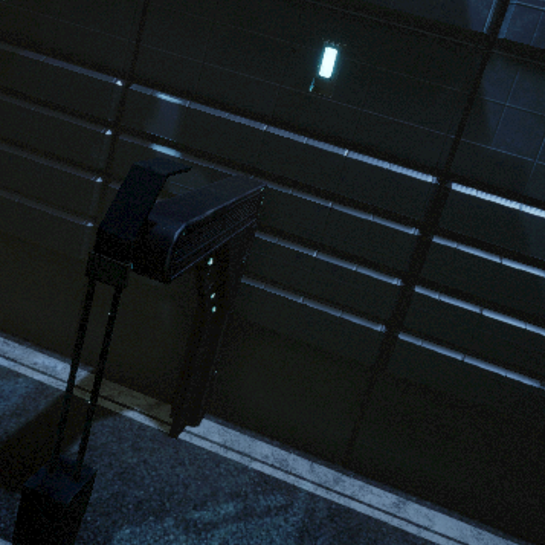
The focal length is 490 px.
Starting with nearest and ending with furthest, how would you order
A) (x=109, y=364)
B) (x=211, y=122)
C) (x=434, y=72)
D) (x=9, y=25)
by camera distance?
(x=434, y=72)
(x=211, y=122)
(x=9, y=25)
(x=109, y=364)

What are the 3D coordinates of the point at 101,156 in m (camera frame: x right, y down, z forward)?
(-3.21, -2.26, 9.30)

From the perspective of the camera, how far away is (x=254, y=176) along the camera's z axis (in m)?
8.72

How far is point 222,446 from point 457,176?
21.7 feet

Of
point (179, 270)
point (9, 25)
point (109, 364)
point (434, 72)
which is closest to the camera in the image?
point (179, 270)

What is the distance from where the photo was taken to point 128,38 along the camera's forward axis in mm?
8653

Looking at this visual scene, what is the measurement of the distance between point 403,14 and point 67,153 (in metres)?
6.69

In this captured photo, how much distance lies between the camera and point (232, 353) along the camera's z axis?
10088 millimetres

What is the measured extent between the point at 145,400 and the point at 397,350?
16.8 feet

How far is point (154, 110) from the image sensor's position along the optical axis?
8.73m

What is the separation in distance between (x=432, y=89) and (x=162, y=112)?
15.8ft

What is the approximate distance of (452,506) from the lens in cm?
985

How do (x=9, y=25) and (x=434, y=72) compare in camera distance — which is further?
(x=9, y=25)

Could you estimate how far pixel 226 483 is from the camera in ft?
30.3

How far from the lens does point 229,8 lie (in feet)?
26.3

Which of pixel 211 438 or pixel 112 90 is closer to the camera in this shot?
pixel 112 90

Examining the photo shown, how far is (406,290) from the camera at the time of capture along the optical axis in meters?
8.90

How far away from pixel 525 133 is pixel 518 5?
2.02 meters

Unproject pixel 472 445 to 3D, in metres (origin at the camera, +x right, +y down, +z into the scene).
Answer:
(3.71, 3.07, 9.37)

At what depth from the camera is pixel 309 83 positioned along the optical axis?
26.5ft

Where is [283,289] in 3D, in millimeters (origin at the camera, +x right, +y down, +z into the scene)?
(236, 242, 9273)

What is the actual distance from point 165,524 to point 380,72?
309 inches

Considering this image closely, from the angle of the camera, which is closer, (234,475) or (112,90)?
(112,90)
